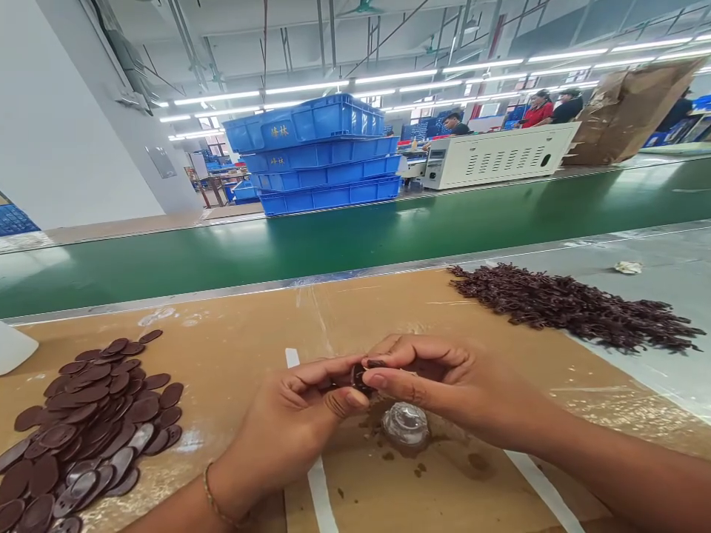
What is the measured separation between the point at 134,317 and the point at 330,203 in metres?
0.871

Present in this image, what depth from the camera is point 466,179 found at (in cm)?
118.8

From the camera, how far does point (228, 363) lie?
0.276 meters

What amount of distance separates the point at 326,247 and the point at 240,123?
78.5 cm

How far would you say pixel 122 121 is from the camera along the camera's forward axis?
2.961ft

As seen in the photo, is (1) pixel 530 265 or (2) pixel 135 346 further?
(1) pixel 530 265

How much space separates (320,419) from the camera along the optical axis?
0.152 meters

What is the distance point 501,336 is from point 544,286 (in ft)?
0.432

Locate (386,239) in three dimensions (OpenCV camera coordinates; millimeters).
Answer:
(150, -200, 1378)

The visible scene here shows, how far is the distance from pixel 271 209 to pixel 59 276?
167.4 centimetres

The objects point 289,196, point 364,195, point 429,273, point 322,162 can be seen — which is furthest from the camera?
point 364,195

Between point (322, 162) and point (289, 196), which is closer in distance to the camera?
point (322, 162)

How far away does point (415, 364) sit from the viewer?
21.8 centimetres

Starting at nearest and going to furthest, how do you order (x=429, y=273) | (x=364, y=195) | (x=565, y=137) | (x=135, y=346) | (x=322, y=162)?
(x=135, y=346) < (x=429, y=273) < (x=322, y=162) < (x=364, y=195) < (x=565, y=137)

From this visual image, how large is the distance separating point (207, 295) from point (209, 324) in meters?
0.101

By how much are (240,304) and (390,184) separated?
94.3 cm

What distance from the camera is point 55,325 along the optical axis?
1.006ft

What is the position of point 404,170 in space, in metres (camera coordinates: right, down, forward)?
(0.219, -0.627, 1.249)

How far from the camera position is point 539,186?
143.7 centimetres

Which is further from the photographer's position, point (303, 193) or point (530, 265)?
point (303, 193)

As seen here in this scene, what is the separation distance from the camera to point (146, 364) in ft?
0.857

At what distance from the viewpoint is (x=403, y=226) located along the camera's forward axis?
1.352 meters

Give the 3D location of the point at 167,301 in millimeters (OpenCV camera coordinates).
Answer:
(-379, 95, 391)
